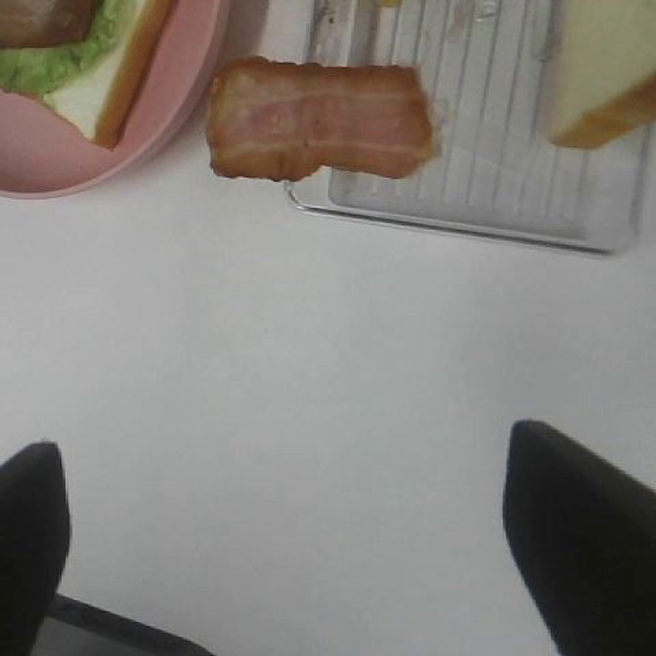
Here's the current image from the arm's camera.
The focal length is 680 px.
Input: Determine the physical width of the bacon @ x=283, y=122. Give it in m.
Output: About 0.042 m across.
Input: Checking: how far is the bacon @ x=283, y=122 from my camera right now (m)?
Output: Looks like 0.263 m.
